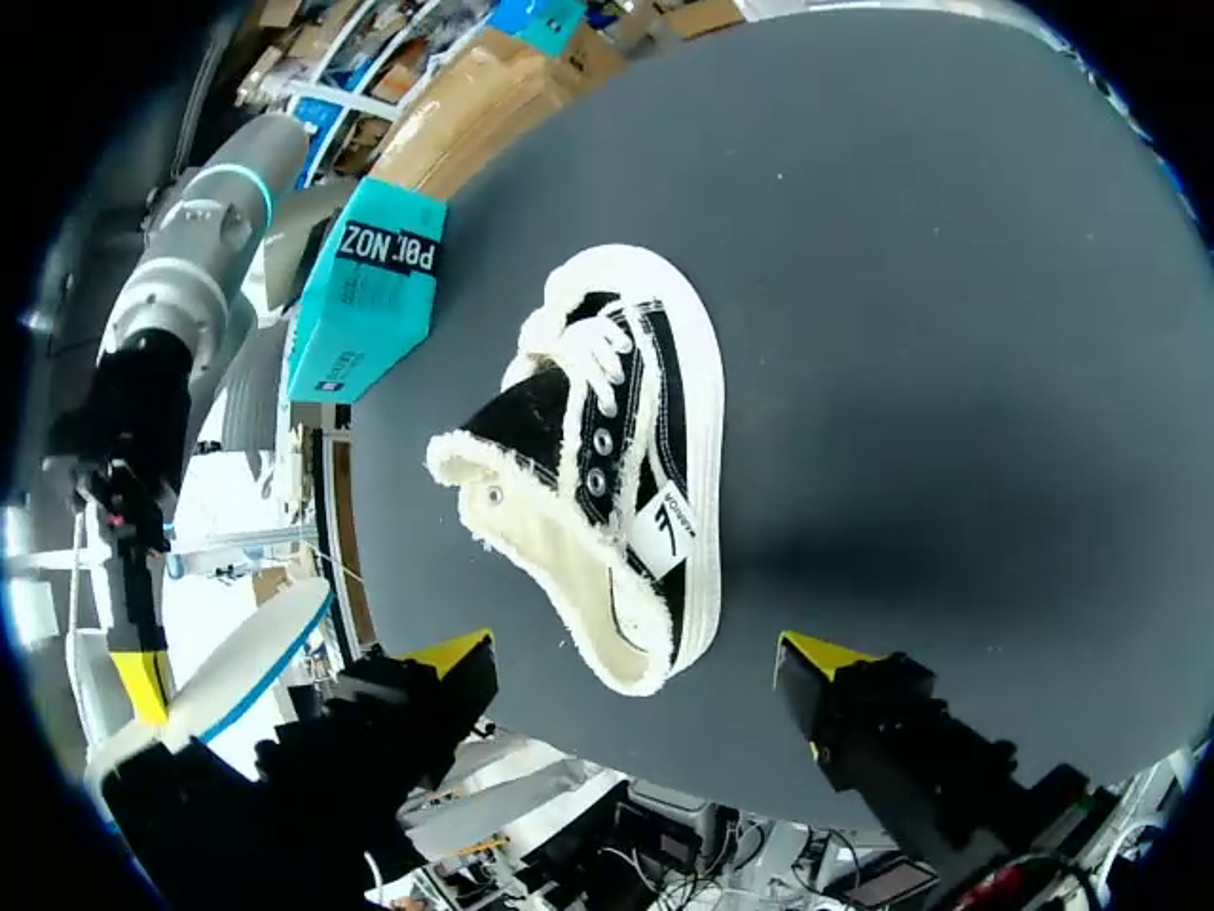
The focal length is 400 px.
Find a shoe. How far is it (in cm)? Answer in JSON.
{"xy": [583, 473], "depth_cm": 15.3}
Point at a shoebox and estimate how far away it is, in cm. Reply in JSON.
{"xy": [368, 293], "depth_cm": 34.2}
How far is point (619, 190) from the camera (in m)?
0.255
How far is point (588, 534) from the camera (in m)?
0.151
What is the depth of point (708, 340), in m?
0.205
